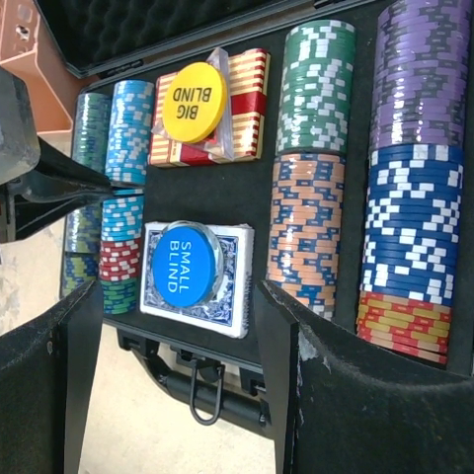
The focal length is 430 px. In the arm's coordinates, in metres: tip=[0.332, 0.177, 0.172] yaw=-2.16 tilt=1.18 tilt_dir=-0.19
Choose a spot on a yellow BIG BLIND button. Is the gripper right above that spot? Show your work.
Yellow BIG BLIND button: at (197, 94)
Going straight down, the gripper lands at: (309, 290)
Error right in the picture ≈ -0.060 m
Error up in the picture ≈ 0.120 m
Picture right, in the arm's axes = (cos(yaw), sin(yaw)) = (cos(-2.16), sin(-2.16)) = (-0.556, -0.831)
Picture up, in the arm's axes = (-sin(yaw), cos(yaw)) = (0.831, -0.556)
Move = error right * picture right + error up * picture up = -0.060 * (-0.556, -0.831) + 0.120 * (0.831, -0.556) = (0.133, -0.017) m
Target = tip + move = (0.332, 0.177) + (0.133, -0.017) = (0.465, 0.160) m
Length of the move = sqrt(0.133^2 + (-0.017)^2) = 0.134 m
Lined up (within 0.02 m)? 0.134 >= 0.02, so no
